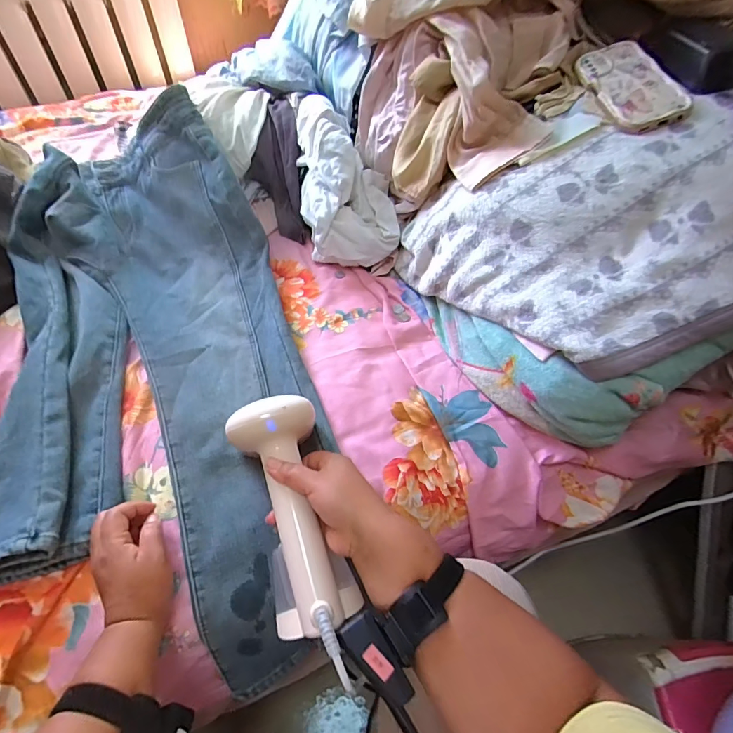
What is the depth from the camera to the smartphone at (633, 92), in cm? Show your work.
Edges: (591, 51), (668, 122)
Actual size parallel to the image plane ≈ 13.7 cm
Size in the image = sqrt((668 - 591)^2 + (122 - 51)^2) = 105 px
Focal length ≈ 420 px
Depth = focal length * actual size / size in the image = 420 * 13.7 / 105 = 54.8 cm
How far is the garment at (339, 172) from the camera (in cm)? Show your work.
Edges: (318, 94), (364, 267)
Actual size parallel to the image plane ≈ 31.1 cm
Size in the image = sqrt((364 - 318)^2 + (267 - 94)^2) = 179 px
Depth = focal length * actual size / size in the image = 420 * 31.1 / 179 = 73.0 cm
